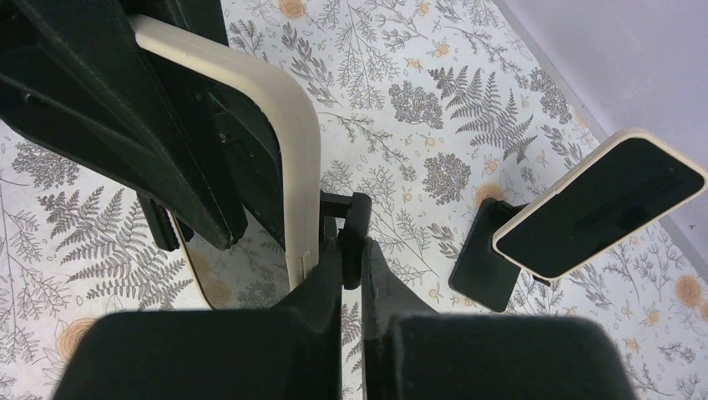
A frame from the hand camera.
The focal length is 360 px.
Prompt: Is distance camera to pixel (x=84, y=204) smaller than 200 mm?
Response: no

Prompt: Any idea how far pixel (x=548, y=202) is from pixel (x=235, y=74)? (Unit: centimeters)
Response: Estimated: 28.4 cm.

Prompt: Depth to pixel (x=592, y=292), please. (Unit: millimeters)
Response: Approximately 426 mm.

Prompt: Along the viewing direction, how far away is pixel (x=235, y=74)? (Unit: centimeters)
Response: Somewhere near 7.6 cm.

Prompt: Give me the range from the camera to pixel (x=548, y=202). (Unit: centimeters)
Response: 29.3 cm or so.

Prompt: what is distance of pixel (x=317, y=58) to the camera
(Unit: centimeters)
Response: It's about 40.6 cm away.

